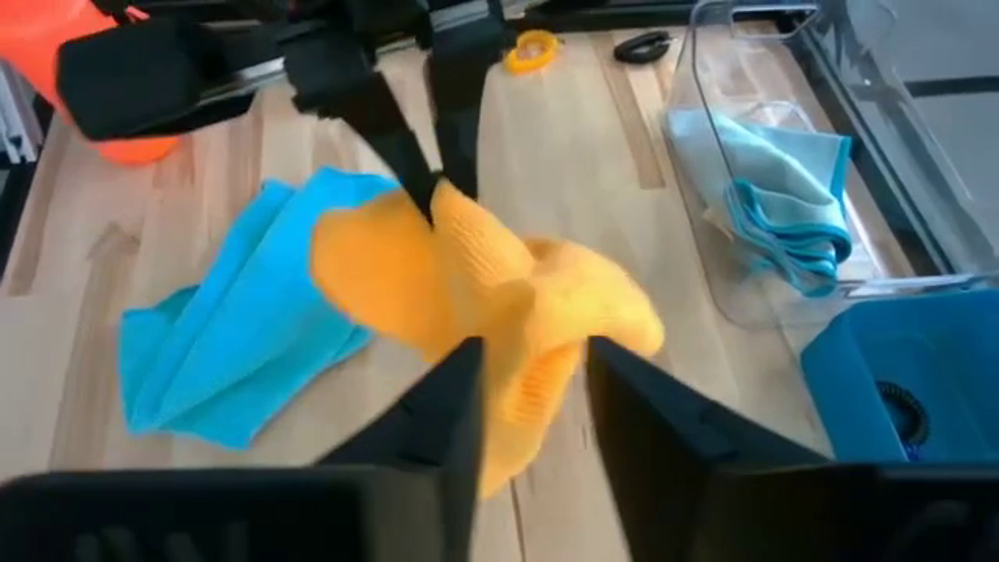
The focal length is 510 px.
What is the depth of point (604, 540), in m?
0.323
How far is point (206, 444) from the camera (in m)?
0.338
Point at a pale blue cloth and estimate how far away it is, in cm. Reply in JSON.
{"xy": [778, 208], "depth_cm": 35.8}
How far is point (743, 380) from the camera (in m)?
0.372
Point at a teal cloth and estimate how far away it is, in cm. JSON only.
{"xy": [227, 348], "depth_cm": 31.6}
